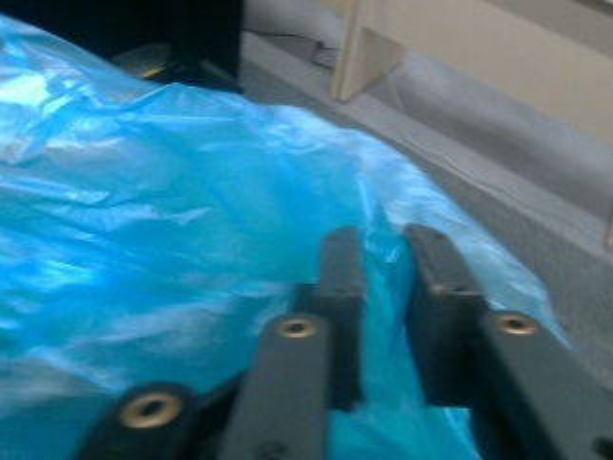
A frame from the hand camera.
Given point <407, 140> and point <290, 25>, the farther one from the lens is point <290, 25>.
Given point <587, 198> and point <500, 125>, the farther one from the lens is point <500, 125>.
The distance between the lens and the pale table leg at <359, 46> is 1.57 meters.
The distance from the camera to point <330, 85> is 1.78 meters.
